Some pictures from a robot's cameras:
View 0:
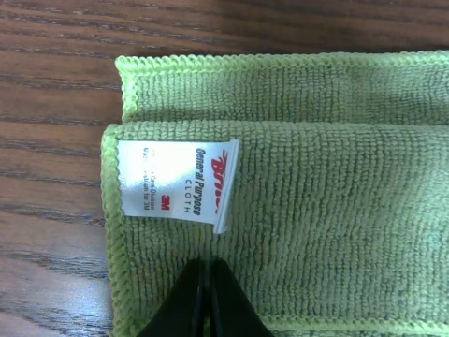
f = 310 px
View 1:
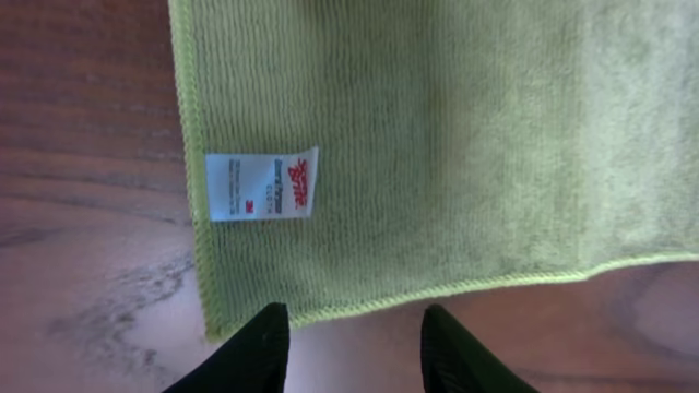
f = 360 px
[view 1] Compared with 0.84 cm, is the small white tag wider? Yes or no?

yes

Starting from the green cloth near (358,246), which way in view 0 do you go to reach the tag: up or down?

up

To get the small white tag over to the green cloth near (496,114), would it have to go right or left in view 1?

right

